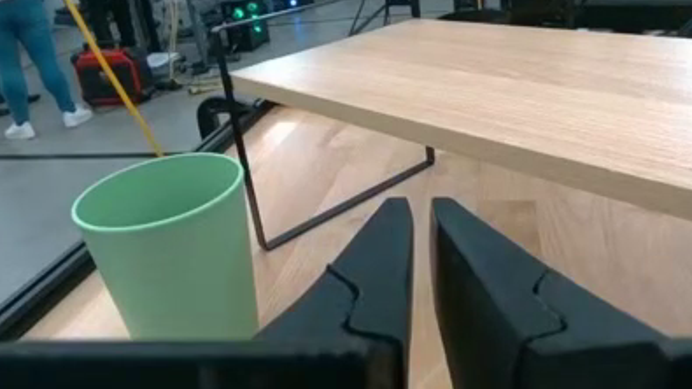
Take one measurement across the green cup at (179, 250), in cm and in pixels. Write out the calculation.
Physical size ≈ 7.5 cm
Edges: (93, 259), (248, 243)
Size in pixels = √((248 - 93)² + (259 - 243)²) = 156 px
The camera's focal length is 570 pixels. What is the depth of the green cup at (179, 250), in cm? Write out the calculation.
Depth = focal length × physical size / size in pixels = 570 × 7.5 / 156 = 27.4 cm
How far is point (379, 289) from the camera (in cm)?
6.8
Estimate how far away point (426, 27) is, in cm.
47.7
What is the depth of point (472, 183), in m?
0.526
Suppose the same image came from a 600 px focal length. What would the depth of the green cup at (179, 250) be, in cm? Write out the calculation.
Depth = focal length × physical size / size in pixels = 600 × 7.5 / 156 = 28.8 cm
